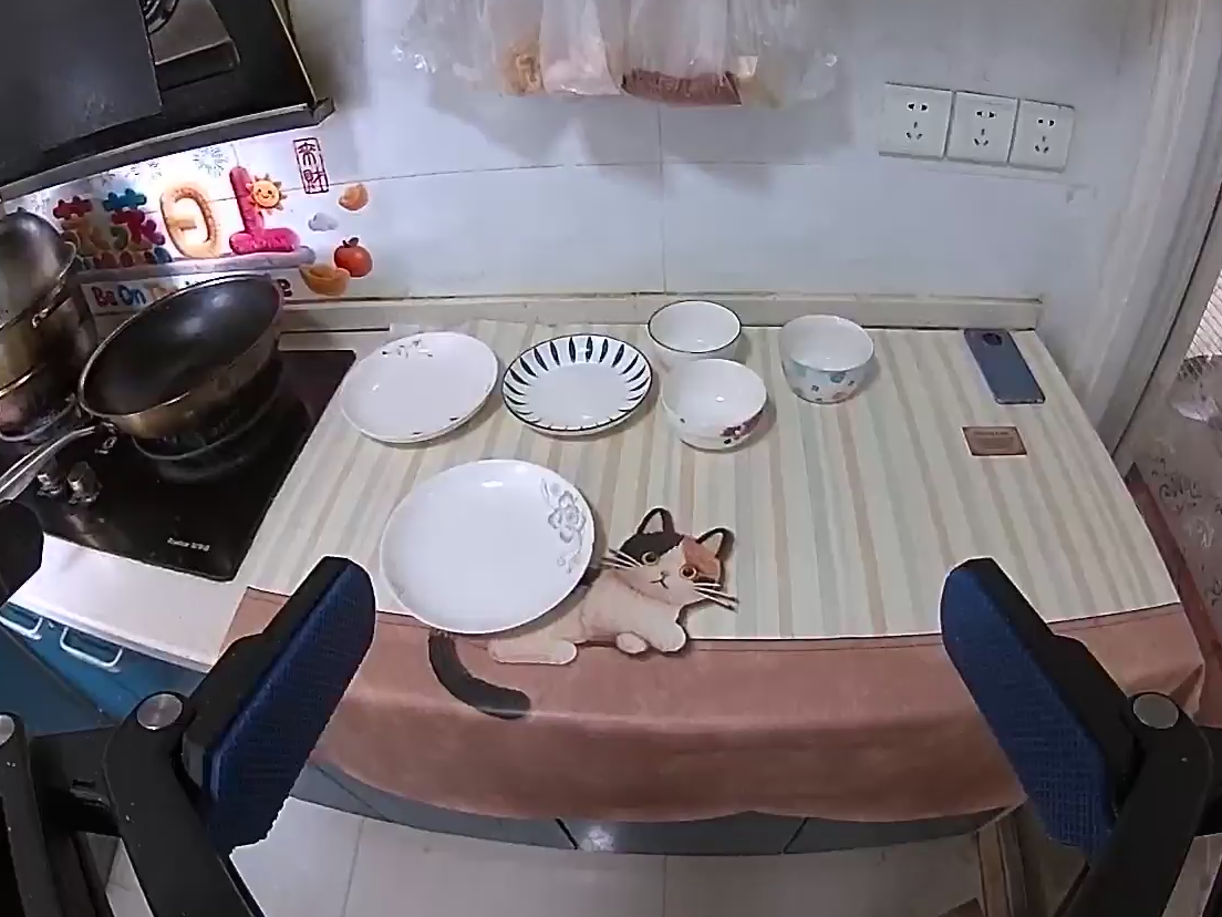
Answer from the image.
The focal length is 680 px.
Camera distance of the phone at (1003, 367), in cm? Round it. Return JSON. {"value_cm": 83}
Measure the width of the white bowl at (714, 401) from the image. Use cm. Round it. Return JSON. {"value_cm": 11}
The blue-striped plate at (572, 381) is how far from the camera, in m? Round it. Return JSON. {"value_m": 0.83}
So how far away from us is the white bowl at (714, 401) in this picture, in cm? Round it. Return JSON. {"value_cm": 76}
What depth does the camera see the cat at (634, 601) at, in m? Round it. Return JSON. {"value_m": 0.59}
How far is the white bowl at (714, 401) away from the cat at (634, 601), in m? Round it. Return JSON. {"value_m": 0.26}
